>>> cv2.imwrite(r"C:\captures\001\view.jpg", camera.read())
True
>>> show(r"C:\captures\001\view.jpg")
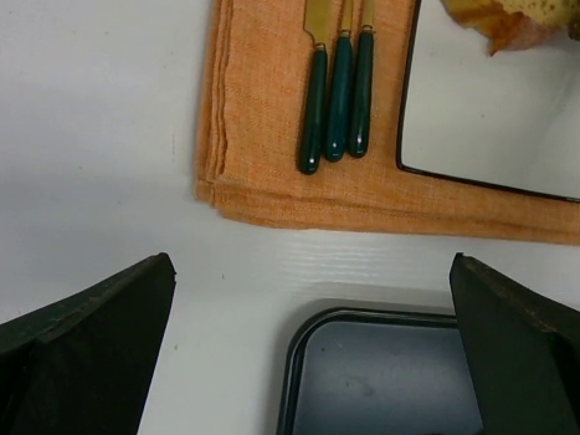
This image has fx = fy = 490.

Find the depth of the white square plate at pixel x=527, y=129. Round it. About 34 cm
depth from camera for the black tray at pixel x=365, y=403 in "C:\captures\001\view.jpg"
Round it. About 37 cm
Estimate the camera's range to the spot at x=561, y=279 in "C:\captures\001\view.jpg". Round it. About 38 cm
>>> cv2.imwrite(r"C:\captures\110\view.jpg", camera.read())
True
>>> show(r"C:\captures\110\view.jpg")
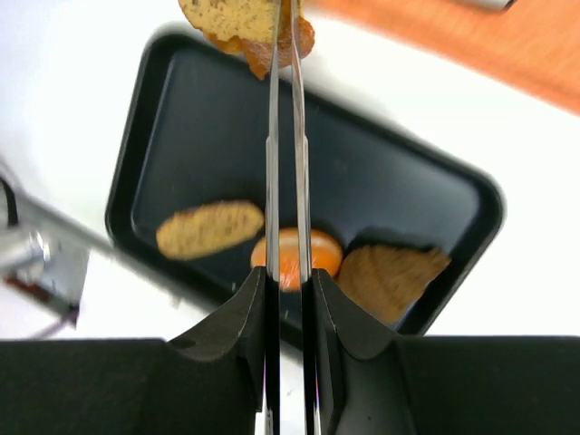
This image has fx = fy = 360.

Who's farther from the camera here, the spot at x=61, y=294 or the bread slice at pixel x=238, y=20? The spot at x=61, y=294
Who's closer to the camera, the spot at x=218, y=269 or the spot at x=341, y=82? The spot at x=341, y=82
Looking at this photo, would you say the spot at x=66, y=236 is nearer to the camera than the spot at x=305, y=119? No
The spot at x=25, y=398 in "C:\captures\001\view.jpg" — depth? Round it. About 8 cm
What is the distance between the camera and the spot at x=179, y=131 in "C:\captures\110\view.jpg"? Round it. About 36 cm
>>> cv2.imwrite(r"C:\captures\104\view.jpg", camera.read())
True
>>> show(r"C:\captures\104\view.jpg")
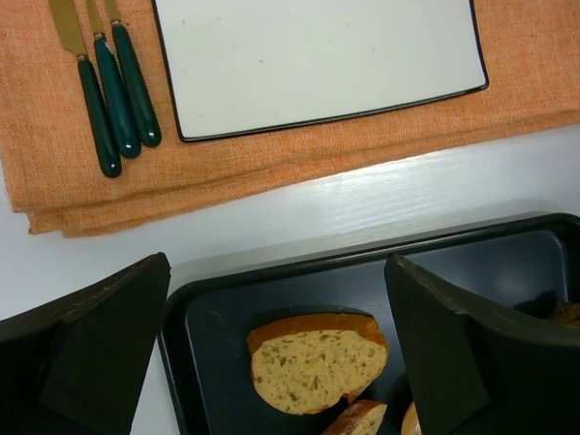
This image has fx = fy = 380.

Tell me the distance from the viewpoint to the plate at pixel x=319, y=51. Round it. About 26 cm
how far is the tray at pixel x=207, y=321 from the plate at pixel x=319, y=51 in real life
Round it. About 22 cm
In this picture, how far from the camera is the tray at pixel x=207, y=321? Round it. About 30 cm
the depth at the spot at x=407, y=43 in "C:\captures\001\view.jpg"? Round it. About 32 cm
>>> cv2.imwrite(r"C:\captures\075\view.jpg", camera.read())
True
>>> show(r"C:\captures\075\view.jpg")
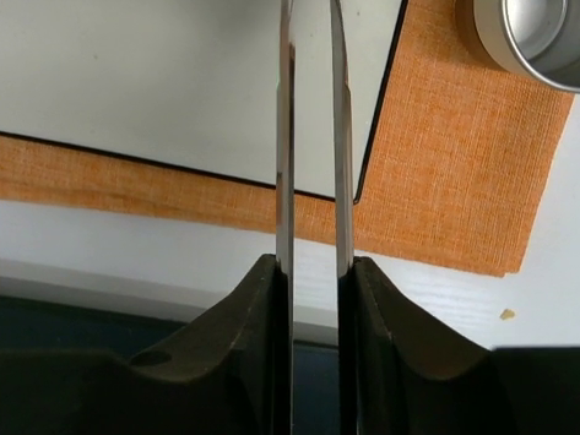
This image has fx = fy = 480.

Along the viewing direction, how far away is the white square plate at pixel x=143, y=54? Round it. About 25 cm
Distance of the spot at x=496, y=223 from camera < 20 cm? No
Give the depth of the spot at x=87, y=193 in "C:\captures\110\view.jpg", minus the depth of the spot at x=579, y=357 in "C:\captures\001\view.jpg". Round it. 34 cm
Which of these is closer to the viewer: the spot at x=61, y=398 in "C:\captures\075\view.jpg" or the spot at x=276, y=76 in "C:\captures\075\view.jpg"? The spot at x=61, y=398 in "C:\captures\075\view.jpg"
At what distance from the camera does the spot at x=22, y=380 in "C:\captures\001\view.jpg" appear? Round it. About 8 cm
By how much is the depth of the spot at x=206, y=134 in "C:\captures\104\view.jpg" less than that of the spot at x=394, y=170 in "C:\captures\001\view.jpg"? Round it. 7 cm
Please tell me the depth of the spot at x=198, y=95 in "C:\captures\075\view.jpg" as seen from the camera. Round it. About 26 cm
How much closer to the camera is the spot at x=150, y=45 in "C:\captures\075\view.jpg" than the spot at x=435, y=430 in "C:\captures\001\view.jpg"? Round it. 13 cm
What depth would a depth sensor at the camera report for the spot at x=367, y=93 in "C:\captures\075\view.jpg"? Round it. About 25 cm
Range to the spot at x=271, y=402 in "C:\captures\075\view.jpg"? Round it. About 12 cm
